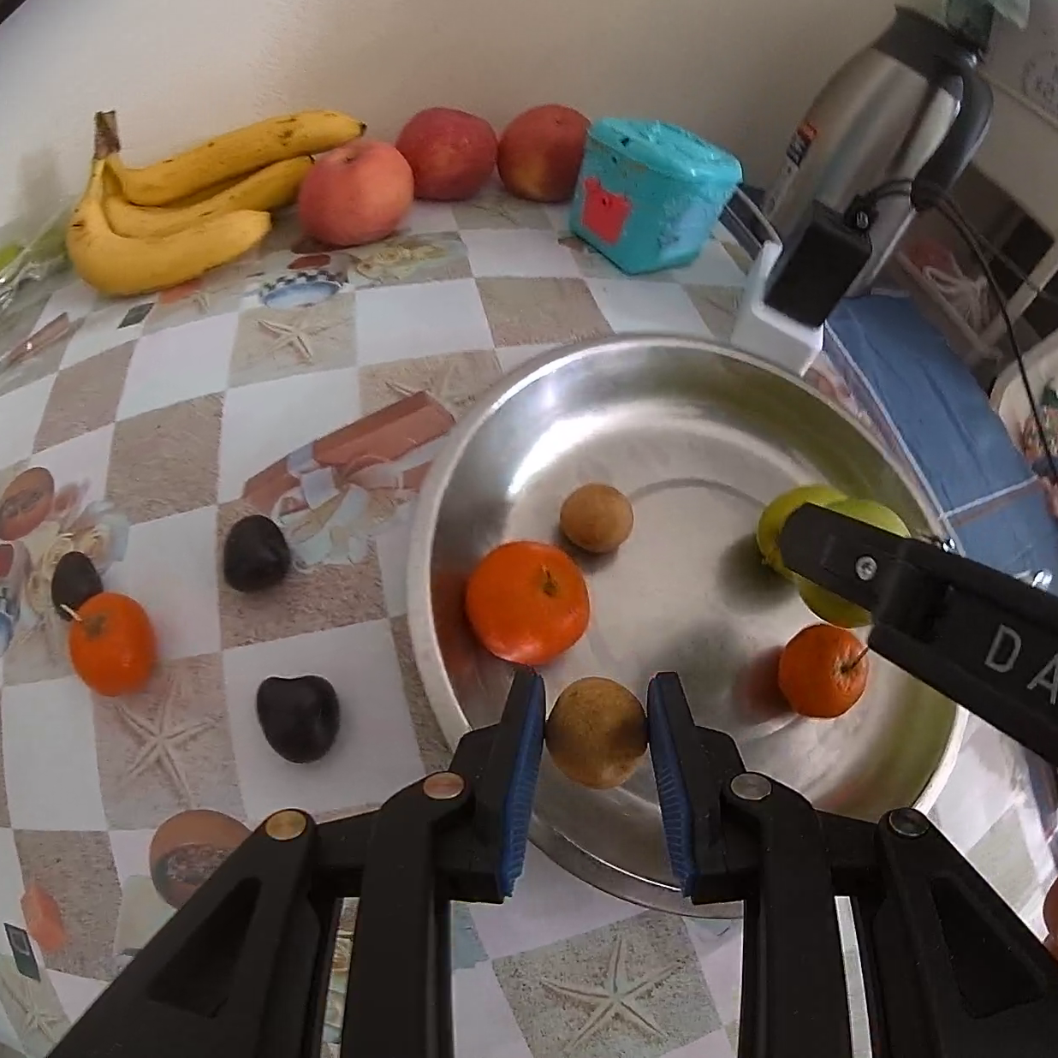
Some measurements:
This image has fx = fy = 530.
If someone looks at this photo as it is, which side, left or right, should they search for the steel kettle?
right

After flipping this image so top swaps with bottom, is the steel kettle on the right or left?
right

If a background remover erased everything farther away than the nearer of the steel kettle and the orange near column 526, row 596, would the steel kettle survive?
no

